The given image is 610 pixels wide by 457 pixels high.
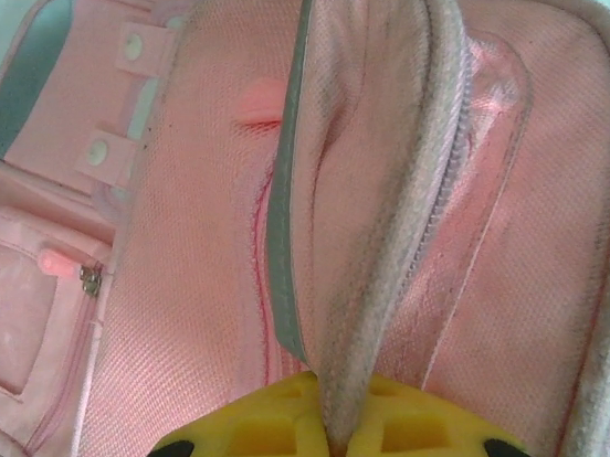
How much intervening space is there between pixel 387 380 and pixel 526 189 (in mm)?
57

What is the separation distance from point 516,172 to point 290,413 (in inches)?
3.00

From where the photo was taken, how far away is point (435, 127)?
3.22 inches

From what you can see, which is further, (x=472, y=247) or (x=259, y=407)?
(x=472, y=247)

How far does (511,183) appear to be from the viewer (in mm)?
103

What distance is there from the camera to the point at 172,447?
6.2 centimetres

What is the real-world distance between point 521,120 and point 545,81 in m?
0.013

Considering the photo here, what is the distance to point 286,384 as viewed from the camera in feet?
0.269

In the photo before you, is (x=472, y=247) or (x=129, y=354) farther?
(x=129, y=354)

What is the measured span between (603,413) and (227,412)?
0.229ft

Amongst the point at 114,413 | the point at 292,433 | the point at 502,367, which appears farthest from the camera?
the point at 114,413

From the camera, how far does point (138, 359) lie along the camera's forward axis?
0.441ft

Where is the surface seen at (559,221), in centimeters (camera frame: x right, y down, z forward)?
(5.8, -0.2, 9.7)

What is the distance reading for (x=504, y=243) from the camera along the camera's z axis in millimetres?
101

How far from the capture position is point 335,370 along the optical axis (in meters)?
0.078

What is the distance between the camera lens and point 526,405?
88 millimetres

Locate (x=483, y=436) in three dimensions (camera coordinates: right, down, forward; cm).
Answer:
(2.7, 3.1, 6.4)

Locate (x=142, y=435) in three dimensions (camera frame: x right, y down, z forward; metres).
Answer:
(-0.048, 0.061, 0.129)

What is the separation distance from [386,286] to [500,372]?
3.8cm

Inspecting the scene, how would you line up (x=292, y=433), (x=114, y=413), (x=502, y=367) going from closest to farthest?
(x=292, y=433), (x=502, y=367), (x=114, y=413)

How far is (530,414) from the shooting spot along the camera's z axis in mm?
87

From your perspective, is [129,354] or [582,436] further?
[129,354]

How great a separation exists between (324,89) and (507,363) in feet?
0.254
